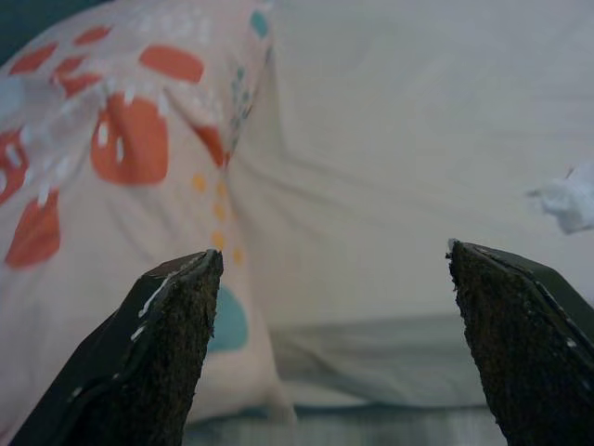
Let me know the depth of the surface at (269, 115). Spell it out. fifty-three centimetres
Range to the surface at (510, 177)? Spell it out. forty-one centimetres
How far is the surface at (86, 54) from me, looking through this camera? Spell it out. thirty-seven centimetres
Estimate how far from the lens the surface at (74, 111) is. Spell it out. twenty-nine centimetres
